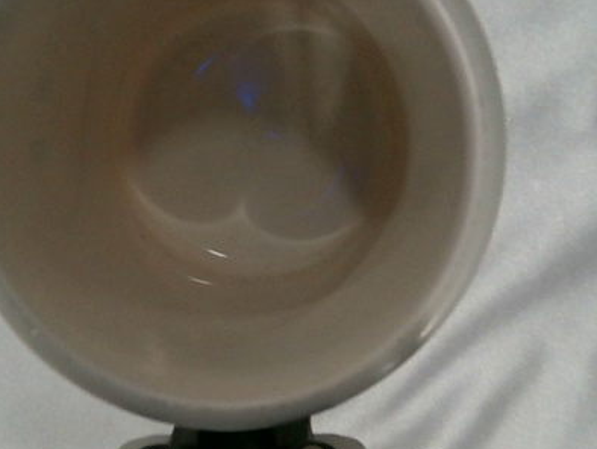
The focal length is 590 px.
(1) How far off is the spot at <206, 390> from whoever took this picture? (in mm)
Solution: 109 millimeters or so.
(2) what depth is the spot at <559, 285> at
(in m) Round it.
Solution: Depth: 0.19 meters.
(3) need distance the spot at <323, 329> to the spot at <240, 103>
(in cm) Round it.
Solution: Roughly 7 centimeters.
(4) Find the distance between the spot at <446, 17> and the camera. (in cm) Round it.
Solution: Roughly 17 centimeters from the viewpoint.
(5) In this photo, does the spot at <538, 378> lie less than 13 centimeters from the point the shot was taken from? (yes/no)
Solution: No.
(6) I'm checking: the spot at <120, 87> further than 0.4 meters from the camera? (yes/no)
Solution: No.
